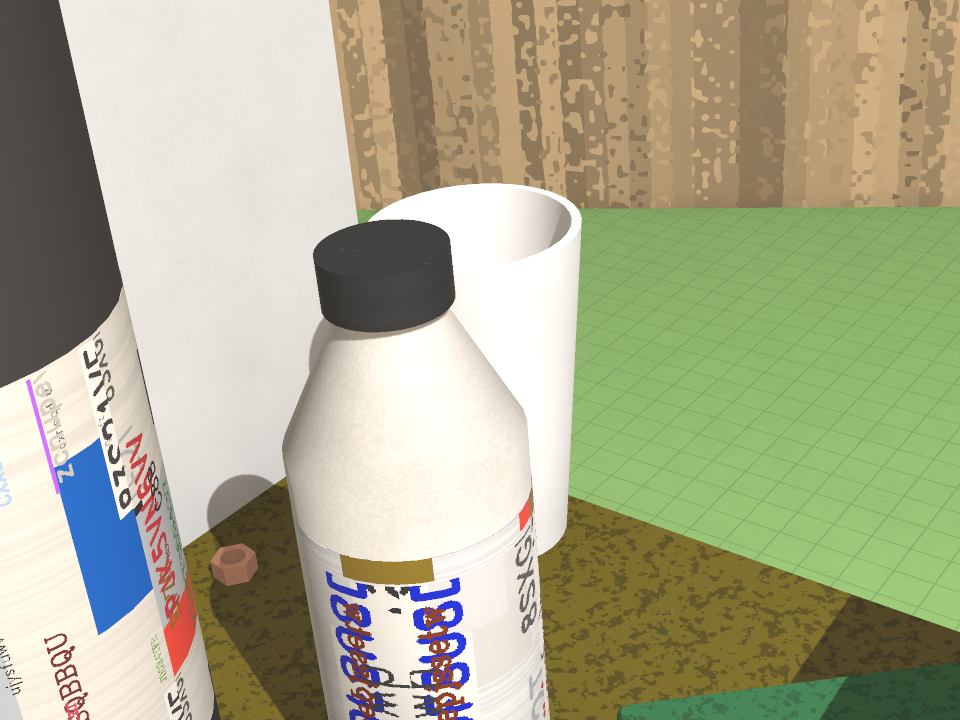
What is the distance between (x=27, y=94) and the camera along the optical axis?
0.845 ft

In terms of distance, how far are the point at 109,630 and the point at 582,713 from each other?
0.491 feet

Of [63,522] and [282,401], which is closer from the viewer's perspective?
[63,522]

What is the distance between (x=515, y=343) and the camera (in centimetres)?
41.4

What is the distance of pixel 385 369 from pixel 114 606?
77mm

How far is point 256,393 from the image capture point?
49.4cm

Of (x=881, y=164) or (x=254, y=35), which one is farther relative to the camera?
(x=881, y=164)

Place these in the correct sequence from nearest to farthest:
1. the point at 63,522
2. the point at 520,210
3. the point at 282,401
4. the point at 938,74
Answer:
the point at 63,522 < the point at 520,210 < the point at 282,401 < the point at 938,74

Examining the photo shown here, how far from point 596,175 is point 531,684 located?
2546 millimetres

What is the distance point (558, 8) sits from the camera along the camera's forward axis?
8.827ft

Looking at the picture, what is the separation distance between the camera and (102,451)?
0.29 m

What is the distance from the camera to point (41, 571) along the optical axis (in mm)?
286

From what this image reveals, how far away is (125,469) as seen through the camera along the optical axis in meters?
0.30

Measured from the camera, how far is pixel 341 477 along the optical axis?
307 millimetres

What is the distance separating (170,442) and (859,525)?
5.089ft

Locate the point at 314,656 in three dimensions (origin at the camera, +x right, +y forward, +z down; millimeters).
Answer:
(-50, 428, 90)

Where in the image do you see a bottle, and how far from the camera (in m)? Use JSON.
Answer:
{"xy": [413, 495], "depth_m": 0.304}

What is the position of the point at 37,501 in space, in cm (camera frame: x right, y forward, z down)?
(-8.8, 28.0, 2.8)
